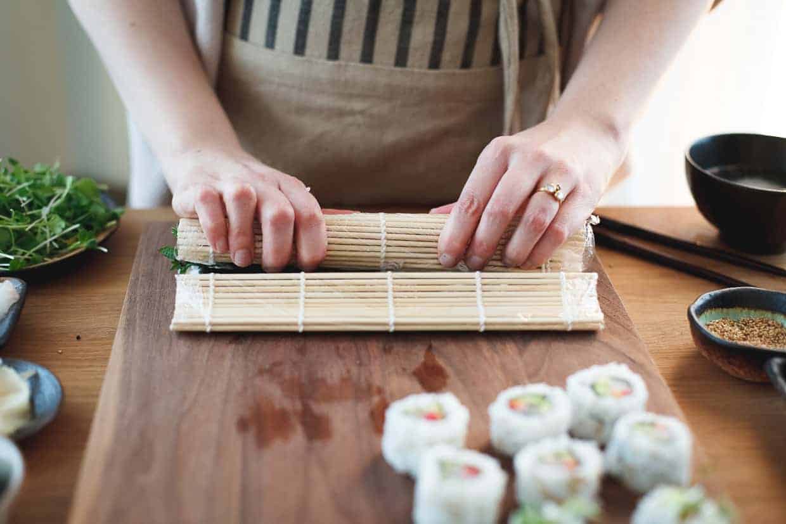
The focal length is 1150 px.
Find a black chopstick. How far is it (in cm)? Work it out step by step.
Position in the image: (665, 259)
Opposite edges: (595, 236), (755, 286)
Size in pixels = √((755 − 595)² + (286 − 236)²) = 168 px
True size ≈ 10.8 cm
Depth = focal length × true size ÷ size in pixels = 1150 × 10.8 ÷ 168 = 73.9 cm
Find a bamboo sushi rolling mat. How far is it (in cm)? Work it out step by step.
Position in the image: (384, 302)
Opposite edges: (177, 302), (595, 302)
Size in pixels = 595 − 177 = 418 px
True size ≈ 23.0 cm
Depth = focal length × true size ÷ size in pixels = 1150 × 23.0 ÷ 418 = 63.3 cm
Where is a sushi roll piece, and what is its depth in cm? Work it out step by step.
Position in the image: (558, 471)
Opposite edges: (516, 478), (602, 462)
Size in pixels = √((602 − 516)² + (478 − 462)²) = 87 px
True size ≈ 3.9 cm
Depth = focal length × true size ÷ size in pixels = 1150 × 3.9 ÷ 87 = 51.6 cm
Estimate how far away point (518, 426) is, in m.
0.529
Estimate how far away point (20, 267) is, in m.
0.679
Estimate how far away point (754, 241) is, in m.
0.730
